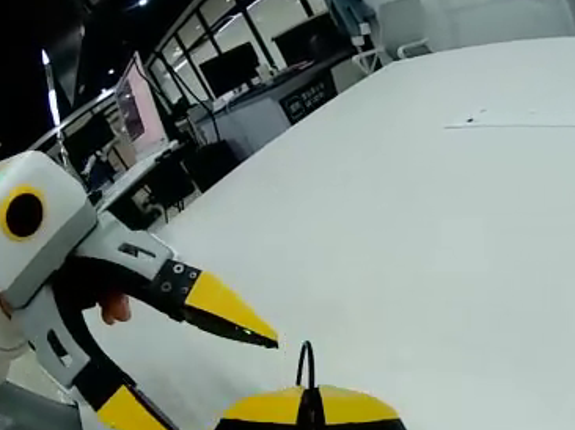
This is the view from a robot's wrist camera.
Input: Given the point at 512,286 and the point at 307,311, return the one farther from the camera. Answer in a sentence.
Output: The point at 307,311 is the more distant one.
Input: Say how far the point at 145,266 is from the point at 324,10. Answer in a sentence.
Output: That's roughly 368.8 cm.
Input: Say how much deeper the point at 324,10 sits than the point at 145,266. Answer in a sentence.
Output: The gap is 290.4 cm.
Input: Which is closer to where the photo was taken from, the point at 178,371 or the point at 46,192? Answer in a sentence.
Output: The point at 46,192 is in front.
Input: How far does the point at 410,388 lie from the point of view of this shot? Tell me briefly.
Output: 16.0 cm.
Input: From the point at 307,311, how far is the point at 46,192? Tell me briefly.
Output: Roughly 20.5 cm in a straight line.
